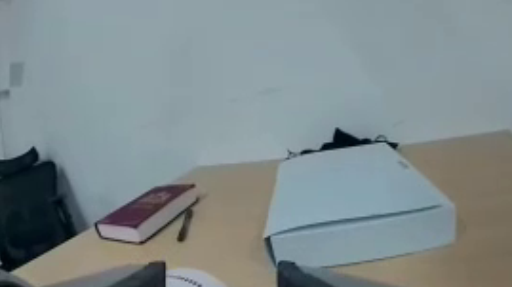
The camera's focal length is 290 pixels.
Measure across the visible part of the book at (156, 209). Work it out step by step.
True size ≈ 23.9 cm
Opposite edges: (108, 238), (194, 187)
Size in pixels = sqrt((194 - 108)^2 + (238 - 187)^2) = 100 px
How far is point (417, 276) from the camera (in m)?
0.27
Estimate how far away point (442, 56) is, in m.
0.58
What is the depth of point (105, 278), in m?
0.09
